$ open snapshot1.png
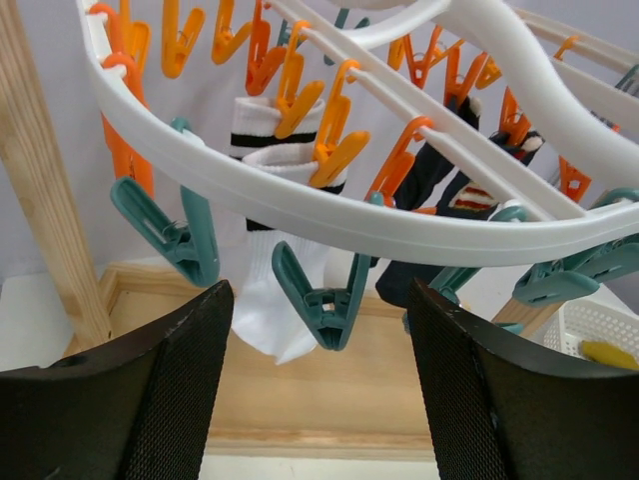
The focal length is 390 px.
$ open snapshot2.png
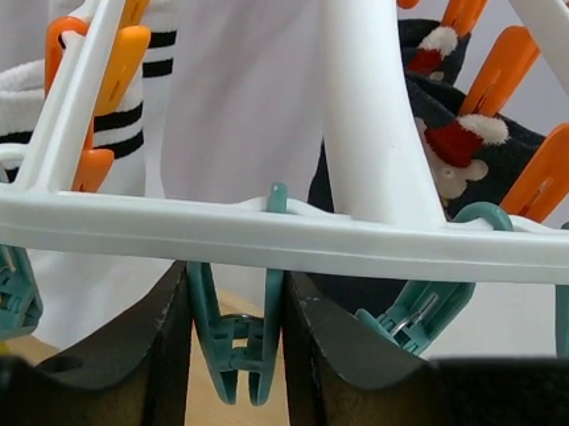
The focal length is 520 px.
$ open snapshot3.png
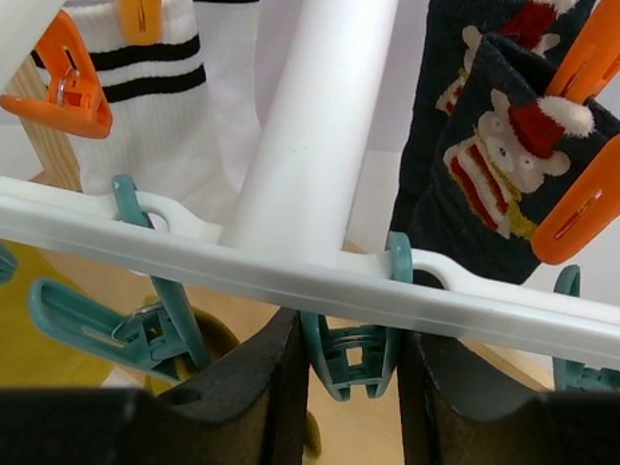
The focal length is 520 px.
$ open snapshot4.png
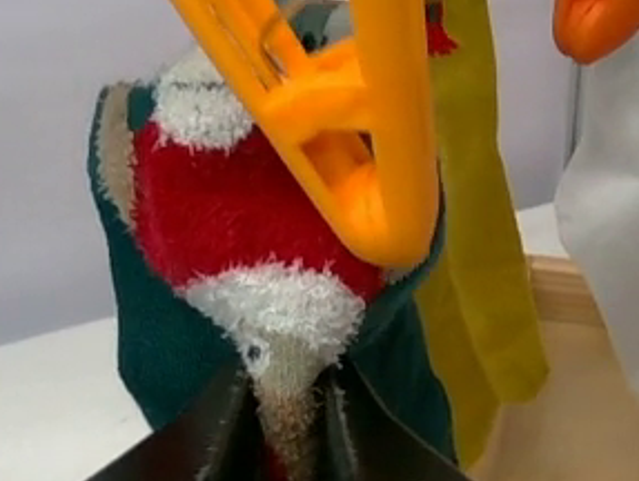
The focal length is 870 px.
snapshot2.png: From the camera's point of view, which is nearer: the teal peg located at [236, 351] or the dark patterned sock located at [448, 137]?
the teal peg
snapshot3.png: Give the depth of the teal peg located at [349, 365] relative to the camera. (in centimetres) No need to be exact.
roughly 13 centimetres
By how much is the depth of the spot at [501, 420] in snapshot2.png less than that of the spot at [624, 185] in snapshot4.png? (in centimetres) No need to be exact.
33 centimetres
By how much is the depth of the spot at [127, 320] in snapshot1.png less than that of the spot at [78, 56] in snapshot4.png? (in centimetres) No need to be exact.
11 centimetres
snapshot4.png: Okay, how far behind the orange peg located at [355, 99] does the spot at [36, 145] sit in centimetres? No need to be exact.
roughly 57 centimetres
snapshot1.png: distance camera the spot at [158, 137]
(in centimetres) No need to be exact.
roughly 12 centimetres
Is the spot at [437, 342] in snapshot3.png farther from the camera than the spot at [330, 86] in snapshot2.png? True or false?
false
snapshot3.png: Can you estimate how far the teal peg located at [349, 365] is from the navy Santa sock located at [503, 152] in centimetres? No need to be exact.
roughly 15 centimetres
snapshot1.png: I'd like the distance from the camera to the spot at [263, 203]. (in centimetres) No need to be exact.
roughly 12 centimetres
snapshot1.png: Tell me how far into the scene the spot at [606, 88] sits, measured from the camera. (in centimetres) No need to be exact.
roughly 24 centimetres
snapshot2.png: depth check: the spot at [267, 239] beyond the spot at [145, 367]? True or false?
true
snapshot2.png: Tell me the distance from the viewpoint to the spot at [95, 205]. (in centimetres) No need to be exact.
roughly 10 centimetres
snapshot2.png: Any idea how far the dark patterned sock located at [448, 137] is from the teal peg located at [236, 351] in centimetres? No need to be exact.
roughly 17 centimetres
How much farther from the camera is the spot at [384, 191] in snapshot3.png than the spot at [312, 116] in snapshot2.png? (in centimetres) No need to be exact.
12 centimetres
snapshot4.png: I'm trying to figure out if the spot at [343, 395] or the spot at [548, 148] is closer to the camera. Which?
the spot at [343, 395]
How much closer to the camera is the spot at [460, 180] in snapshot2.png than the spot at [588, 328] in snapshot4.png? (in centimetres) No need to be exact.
38 centimetres
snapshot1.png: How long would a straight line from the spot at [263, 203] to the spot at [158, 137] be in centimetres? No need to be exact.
roughly 4 centimetres
